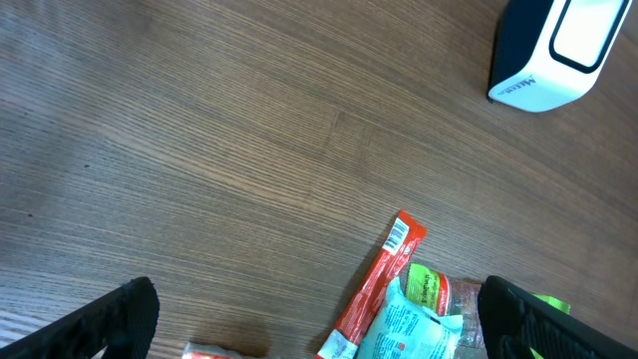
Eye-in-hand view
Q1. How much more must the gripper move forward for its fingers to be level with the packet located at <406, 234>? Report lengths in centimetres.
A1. 18.3cm

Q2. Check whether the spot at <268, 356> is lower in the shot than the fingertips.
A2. yes

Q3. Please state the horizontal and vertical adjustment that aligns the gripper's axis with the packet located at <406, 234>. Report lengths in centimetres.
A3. right by 8.3cm and down by 10.9cm

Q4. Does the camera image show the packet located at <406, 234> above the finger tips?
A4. yes

